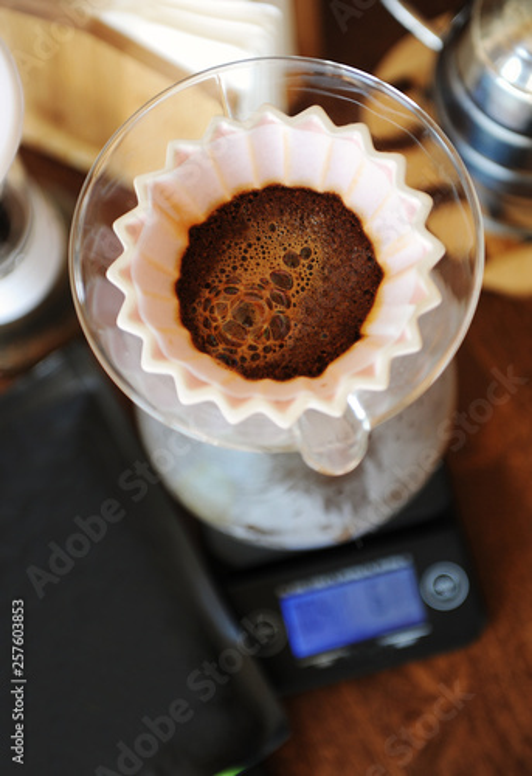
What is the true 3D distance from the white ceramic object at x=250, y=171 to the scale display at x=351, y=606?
The distance is about 22.9 centimetres.
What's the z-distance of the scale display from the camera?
Roughly 58.8 centimetres.
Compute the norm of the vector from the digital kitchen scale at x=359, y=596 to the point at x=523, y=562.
8.2 centimetres
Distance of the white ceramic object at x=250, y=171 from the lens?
That's 45.5 centimetres.
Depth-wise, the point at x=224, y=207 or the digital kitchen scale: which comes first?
That's the point at x=224, y=207.
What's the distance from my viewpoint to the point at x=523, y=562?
About 60.1 centimetres.
